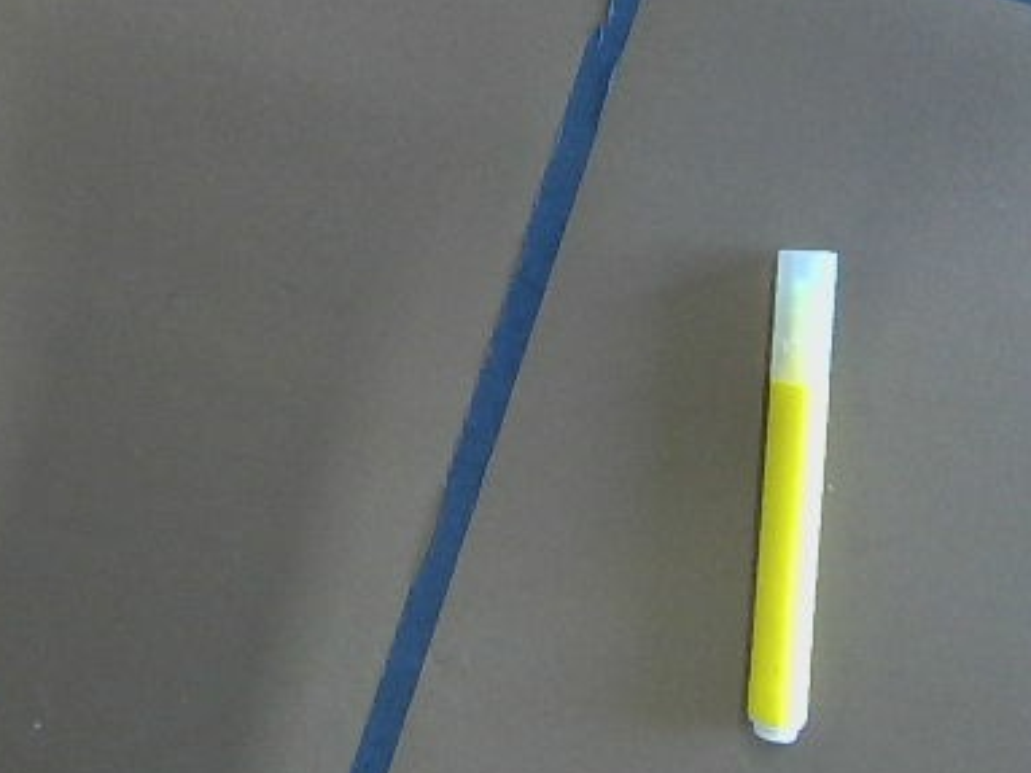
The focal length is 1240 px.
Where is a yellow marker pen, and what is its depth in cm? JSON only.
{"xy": [806, 303], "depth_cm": 33.3}
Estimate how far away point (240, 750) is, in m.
0.350
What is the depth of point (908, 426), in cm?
34.1
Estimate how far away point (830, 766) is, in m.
0.346
